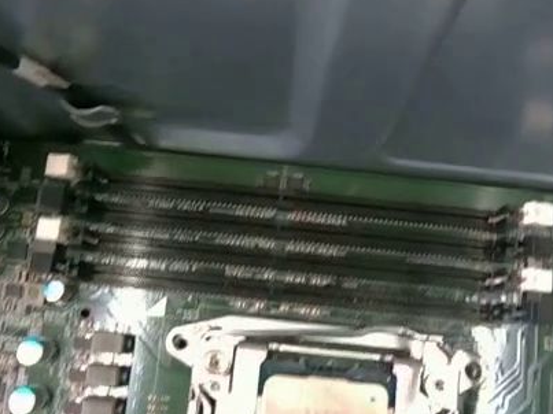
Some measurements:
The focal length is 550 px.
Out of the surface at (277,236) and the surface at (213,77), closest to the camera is the surface at (213,77).
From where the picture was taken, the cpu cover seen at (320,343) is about seventeen centimetres away.
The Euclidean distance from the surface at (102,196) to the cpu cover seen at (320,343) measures eight centimetres.
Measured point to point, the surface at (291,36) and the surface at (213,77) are three centimetres apart.
